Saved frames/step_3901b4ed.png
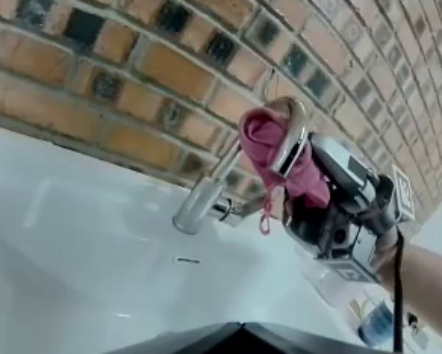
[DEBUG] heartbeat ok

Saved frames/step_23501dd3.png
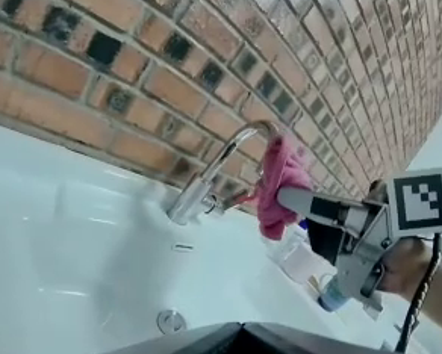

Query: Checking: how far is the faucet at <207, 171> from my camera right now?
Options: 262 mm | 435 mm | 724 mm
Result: 435 mm
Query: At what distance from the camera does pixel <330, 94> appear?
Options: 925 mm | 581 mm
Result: 581 mm
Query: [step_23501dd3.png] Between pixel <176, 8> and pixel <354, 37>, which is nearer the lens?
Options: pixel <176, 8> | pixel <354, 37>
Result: pixel <176, 8>
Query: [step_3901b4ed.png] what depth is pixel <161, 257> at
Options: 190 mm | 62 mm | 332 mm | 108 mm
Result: 332 mm
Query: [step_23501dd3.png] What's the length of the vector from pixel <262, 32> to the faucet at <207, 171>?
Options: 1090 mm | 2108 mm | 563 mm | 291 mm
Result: 291 mm
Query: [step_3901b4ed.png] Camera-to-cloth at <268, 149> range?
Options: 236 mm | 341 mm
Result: 236 mm
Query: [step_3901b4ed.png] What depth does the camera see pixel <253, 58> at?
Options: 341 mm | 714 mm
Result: 341 mm
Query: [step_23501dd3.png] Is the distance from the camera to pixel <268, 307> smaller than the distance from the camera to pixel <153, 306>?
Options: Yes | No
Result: No
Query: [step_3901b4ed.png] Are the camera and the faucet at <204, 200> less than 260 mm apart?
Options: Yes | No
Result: No
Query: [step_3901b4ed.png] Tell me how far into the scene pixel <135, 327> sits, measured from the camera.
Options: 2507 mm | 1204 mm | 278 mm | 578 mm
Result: 278 mm
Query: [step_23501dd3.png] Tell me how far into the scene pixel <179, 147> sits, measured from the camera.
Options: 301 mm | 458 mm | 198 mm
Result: 458 mm
